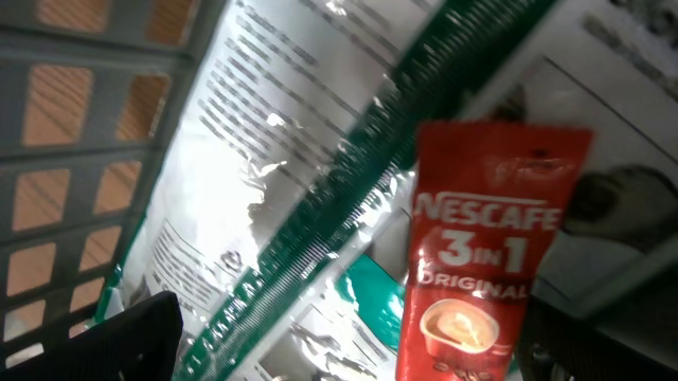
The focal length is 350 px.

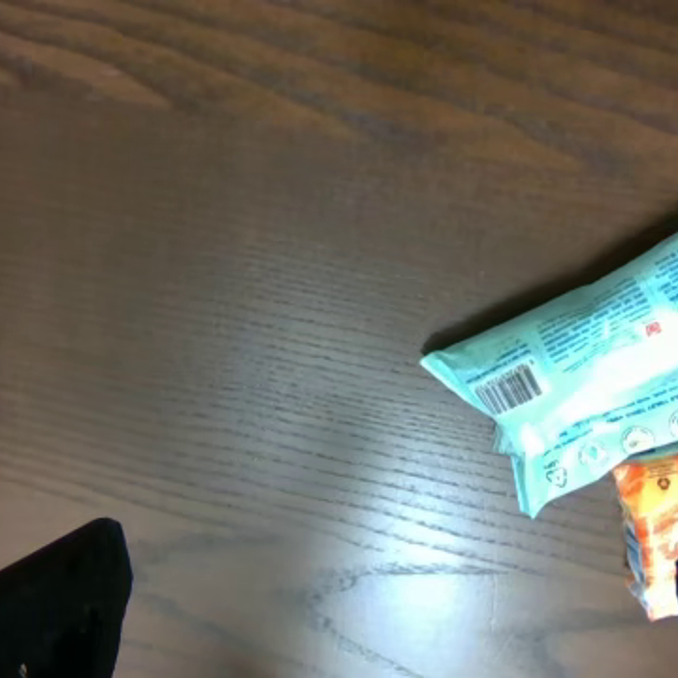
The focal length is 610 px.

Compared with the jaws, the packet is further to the right in the image.
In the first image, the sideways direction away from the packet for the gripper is left.
